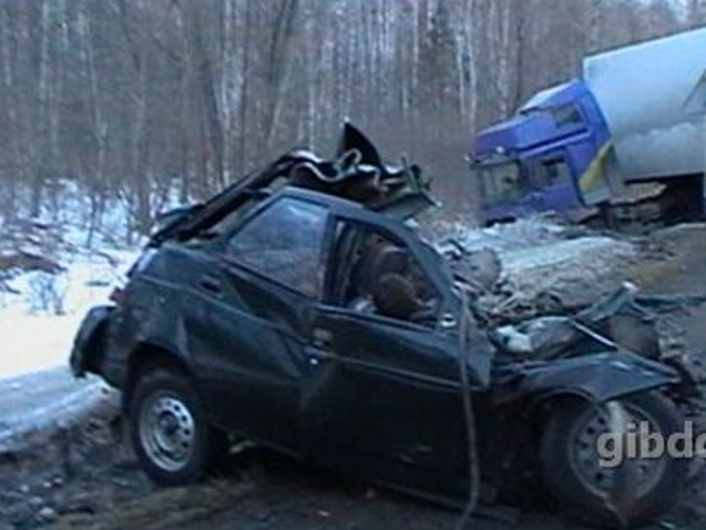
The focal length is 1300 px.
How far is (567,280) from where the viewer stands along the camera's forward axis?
14.2 meters

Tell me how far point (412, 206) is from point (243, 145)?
46.5 ft

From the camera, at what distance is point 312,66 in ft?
81.7

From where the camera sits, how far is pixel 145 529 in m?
5.52

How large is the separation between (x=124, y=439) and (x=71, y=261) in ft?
24.8

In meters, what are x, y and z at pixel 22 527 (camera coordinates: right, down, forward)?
(-1.45, 1.15, 5.77)

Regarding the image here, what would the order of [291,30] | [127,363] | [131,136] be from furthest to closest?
1. [291,30]
2. [131,136]
3. [127,363]

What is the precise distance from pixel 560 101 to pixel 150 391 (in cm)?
1757

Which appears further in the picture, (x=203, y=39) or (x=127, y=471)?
(x=203, y=39)

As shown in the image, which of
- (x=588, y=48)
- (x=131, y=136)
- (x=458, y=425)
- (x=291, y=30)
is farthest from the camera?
(x=588, y=48)

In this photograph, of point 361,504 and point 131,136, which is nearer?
point 361,504

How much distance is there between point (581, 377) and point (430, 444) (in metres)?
0.72

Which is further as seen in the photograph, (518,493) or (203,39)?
(203,39)

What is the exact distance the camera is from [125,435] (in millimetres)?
6997

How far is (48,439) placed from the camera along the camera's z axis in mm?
7321

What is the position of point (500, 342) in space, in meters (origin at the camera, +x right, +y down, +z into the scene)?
(0.66, 0.34, 5.76)

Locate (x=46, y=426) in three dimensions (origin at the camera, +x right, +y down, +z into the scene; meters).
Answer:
(-1.76, 0.93, 7.57)

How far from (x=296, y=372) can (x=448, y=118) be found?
80.6 ft

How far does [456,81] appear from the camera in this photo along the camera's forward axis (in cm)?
3546

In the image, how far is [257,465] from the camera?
6.40 metres

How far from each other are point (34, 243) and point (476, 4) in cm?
2618

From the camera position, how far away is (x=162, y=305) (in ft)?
21.0

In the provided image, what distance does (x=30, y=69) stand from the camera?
19.0m
